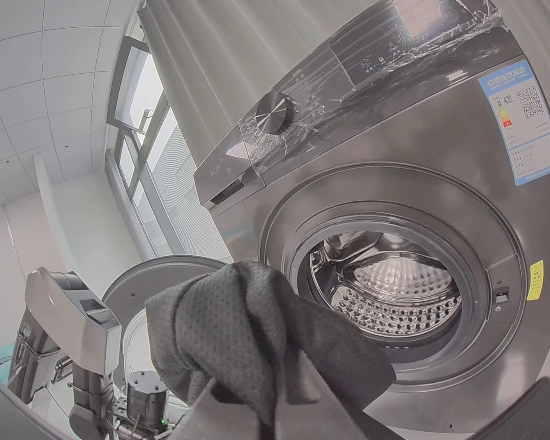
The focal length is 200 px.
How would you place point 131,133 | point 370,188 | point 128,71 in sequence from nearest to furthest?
1. point 370,188
2. point 128,71
3. point 131,133

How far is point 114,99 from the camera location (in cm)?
182.8

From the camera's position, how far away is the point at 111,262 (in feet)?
9.16

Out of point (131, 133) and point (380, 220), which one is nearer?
point (380, 220)

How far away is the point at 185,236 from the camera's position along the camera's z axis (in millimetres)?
2342

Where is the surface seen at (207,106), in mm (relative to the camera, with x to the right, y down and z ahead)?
(-361, -624, 986)

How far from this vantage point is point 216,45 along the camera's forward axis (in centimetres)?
80.8

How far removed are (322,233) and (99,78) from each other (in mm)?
2889

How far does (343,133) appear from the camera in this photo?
21.8 centimetres

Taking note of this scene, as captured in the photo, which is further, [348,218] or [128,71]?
[128,71]

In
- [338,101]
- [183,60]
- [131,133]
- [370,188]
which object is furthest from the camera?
[131,133]

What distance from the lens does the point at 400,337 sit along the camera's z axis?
1.151ft

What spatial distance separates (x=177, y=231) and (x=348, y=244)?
235.5 cm

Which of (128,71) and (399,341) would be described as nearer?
(399,341)

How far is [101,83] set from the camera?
5.211 ft

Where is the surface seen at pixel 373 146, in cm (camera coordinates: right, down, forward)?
(10.9, -8.0, 20.5)

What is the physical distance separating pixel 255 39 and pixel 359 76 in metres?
0.84

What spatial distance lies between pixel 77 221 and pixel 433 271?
172.26 inches

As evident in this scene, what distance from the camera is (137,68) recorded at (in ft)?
5.31

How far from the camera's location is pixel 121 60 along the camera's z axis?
1.39 m

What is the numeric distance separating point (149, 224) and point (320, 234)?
3352 mm

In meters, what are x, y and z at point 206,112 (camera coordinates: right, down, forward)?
(-0.373, -0.599, 1.005)

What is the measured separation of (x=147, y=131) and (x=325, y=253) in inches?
95.39
